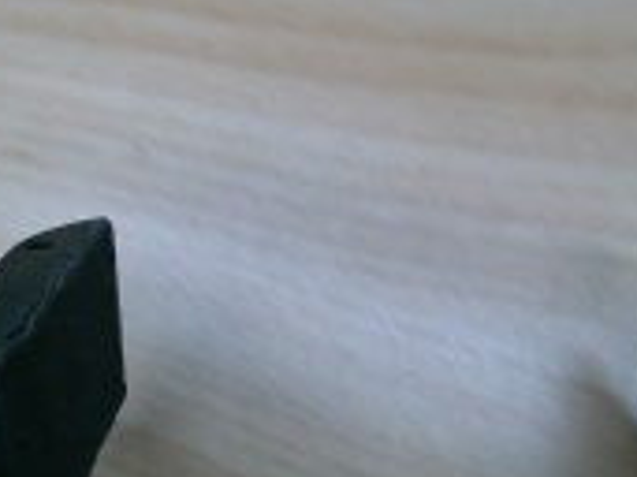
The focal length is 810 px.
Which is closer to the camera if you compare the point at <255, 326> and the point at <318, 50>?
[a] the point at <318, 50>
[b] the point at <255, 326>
b

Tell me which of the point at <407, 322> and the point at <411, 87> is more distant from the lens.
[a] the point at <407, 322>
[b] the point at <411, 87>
b

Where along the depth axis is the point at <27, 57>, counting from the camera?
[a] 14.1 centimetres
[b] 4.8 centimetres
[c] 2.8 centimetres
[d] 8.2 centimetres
a

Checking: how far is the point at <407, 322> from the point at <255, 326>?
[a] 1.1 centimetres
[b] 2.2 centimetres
b

